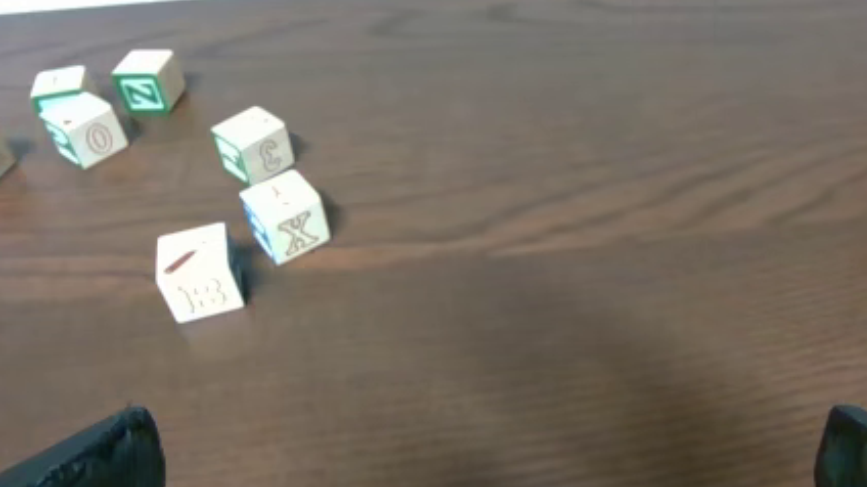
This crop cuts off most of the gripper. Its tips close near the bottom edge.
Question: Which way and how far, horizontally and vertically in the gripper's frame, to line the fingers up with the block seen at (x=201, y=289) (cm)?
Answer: 12.4 centimeters left and 7.7 centimeters down.

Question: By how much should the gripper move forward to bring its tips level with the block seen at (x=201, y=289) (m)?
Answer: About 0.182 meters.

